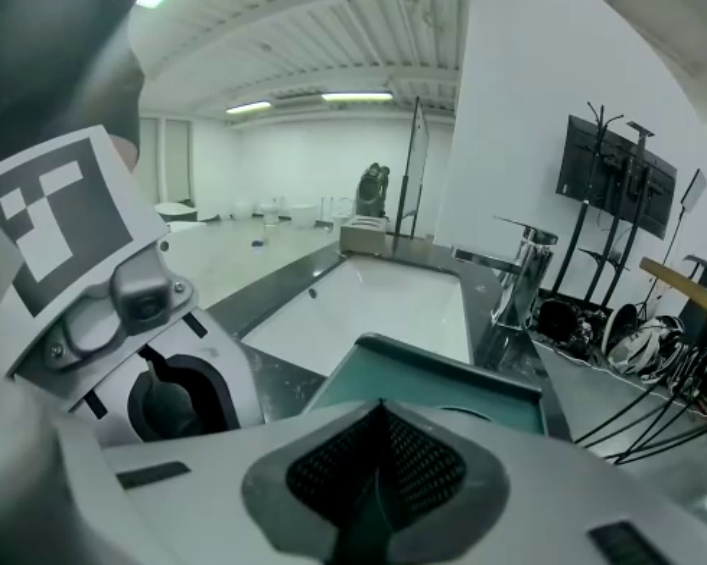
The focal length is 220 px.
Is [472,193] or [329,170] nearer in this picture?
[472,193]

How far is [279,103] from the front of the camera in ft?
11.881

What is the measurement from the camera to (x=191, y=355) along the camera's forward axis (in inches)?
4.00

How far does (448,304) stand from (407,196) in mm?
1342

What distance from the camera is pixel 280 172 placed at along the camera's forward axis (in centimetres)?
453.9

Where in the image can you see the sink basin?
[371,297]

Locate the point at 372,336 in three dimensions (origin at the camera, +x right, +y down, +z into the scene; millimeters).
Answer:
(14, 39, 154)

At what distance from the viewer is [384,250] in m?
0.640

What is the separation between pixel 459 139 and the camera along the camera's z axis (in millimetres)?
870

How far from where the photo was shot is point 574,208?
123.2 cm

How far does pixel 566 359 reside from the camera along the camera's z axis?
104.0 centimetres

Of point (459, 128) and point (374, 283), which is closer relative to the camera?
point (374, 283)

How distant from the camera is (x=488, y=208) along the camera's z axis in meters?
0.985

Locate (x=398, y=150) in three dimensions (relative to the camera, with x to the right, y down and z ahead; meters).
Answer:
(0.793, -2.504, 3.720)

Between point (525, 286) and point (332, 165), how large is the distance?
4646 mm

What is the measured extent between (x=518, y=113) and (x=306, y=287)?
1.960m

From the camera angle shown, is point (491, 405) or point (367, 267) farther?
point (367, 267)

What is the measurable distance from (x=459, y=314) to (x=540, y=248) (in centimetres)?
19.2
